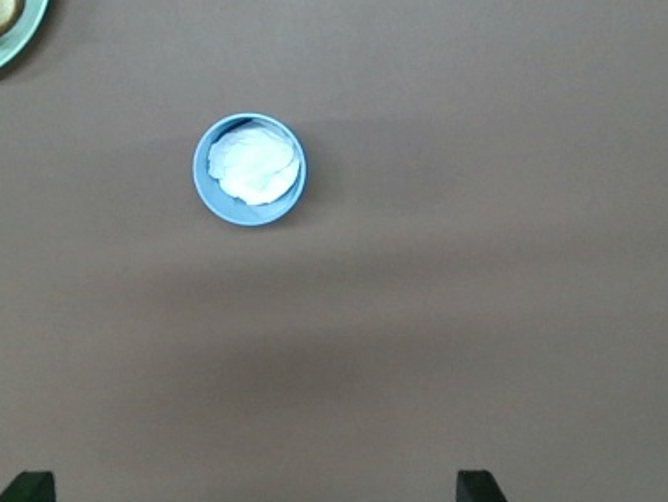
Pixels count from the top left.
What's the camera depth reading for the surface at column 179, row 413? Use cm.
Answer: It's 61.4 cm away.
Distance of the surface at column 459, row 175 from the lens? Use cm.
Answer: Close to 57.4 cm.
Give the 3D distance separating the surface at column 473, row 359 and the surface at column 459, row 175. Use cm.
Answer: The distance is about 16.4 cm.
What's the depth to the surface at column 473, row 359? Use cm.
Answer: 60.9 cm, roughly.
